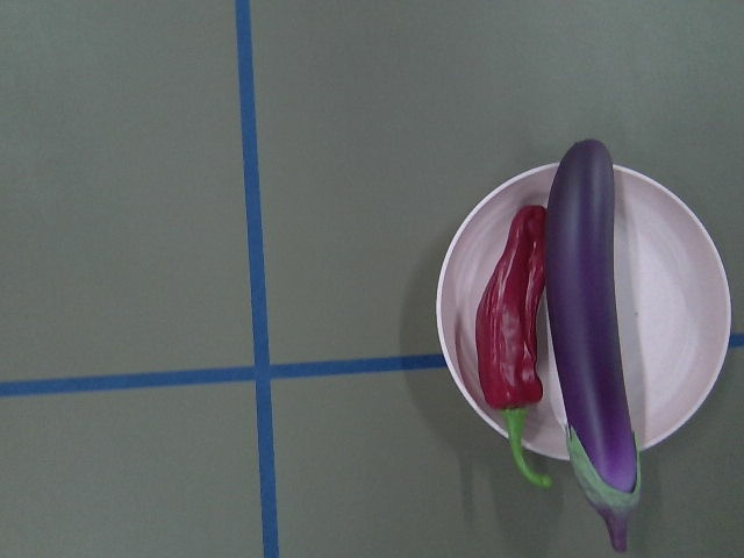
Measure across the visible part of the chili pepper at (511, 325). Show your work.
Real span ~ 14.6 cm
Endpoints: (509, 229), (514, 458)
Apparent span = sqrt((514 - 509)**2 + (458 - 229)**2) = 229 px
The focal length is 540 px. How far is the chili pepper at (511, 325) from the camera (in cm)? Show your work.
Distance from the camera = focal length * real span / apparent span = 540 * 14.6 / 229 = 34.4 cm
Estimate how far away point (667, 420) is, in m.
0.360
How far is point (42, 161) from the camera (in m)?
0.363
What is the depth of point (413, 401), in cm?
37.0
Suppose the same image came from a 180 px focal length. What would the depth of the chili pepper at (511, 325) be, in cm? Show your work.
Distance from the camera = focal length * real span / apparent span = 180 * 14.6 / 229 = 11.5 cm
